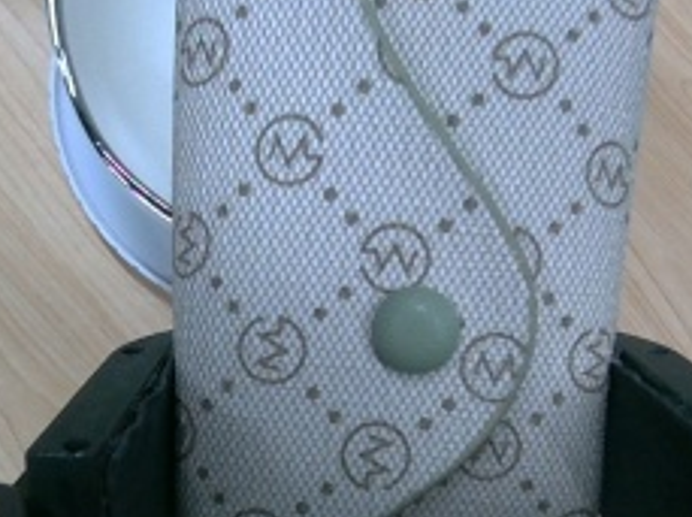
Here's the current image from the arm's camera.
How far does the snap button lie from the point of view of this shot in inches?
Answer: 3.0 in
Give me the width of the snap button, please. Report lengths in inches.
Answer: 0.4 in
